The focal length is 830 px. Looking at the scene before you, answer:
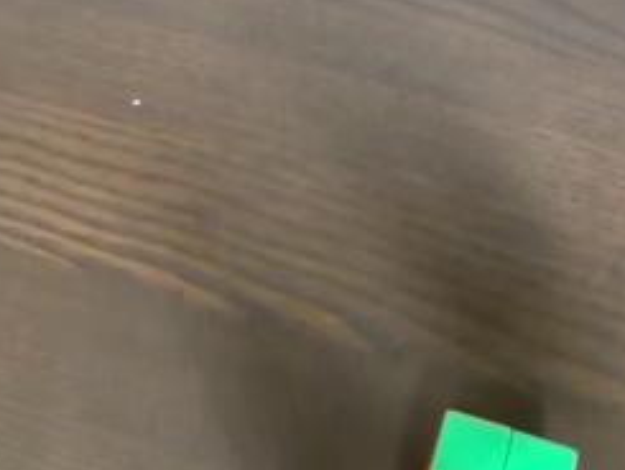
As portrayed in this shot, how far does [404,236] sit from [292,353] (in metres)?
0.077

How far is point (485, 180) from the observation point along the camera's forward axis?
0.396m

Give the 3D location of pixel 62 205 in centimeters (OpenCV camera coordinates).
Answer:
(-11.2, -1.2, 38.6)

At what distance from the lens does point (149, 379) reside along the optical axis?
0.344 meters

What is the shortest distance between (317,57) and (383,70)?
3.4 centimetres

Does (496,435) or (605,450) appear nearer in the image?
(496,435)

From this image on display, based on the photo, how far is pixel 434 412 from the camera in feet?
1.105

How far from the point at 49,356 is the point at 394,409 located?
0.474ft

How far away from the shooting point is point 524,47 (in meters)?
0.438

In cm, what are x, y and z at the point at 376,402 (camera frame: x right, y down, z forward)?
(2.7, 7.0, 33.9)

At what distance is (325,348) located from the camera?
35.1 cm

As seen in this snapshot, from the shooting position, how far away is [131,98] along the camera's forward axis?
0.417 meters

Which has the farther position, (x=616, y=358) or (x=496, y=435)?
(x=616, y=358)

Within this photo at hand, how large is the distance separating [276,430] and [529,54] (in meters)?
0.237

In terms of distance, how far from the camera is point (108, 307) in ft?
1.183

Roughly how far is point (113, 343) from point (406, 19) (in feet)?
0.745

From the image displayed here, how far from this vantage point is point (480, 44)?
1.435ft

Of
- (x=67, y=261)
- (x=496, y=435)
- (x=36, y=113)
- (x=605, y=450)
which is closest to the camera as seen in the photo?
(x=496, y=435)

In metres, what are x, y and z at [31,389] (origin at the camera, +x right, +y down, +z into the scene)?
(-0.114, 0.063, 0.341)

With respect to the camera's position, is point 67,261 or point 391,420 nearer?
point 391,420

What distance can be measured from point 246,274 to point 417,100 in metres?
0.127

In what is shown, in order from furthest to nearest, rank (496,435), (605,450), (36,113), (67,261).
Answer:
(36,113) > (67,261) > (605,450) > (496,435)

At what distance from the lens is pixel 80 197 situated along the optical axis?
1.274ft
